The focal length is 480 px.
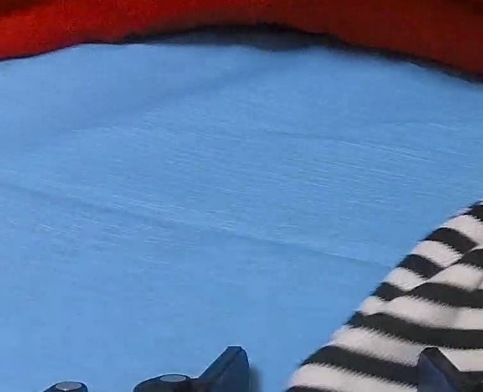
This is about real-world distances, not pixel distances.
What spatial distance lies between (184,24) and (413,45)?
164 mm

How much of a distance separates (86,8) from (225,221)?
226mm

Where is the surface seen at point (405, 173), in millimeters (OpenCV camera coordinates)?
(84, -13, 237)

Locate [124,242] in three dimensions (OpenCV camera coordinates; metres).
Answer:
(-0.055, 0.021, 0.221)

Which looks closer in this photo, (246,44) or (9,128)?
(9,128)

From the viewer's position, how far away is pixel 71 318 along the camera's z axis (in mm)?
196

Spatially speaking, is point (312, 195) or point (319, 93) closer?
point (312, 195)

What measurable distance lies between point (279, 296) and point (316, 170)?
0.077 m

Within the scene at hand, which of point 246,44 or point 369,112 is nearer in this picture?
point 369,112

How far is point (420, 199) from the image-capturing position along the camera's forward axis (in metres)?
0.223

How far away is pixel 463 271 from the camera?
151 mm

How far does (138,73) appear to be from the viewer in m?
0.322

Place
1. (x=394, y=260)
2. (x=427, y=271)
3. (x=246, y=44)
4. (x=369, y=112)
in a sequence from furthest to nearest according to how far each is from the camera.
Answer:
(x=246, y=44)
(x=369, y=112)
(x=394, y=260)
(x=427, y=271)

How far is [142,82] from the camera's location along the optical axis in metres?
0.313

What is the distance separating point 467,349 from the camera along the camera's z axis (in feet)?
0.446

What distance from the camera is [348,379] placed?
141 millimetres

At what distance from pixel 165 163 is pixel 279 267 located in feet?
0.302

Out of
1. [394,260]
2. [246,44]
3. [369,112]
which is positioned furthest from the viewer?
[246,44]

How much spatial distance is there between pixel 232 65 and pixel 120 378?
8.58 inches

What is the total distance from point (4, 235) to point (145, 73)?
14.7cm

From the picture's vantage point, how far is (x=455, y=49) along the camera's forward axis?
286 mm

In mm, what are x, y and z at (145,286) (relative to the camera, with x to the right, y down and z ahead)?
(-42, 38, 203)

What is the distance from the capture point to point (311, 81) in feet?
0.979
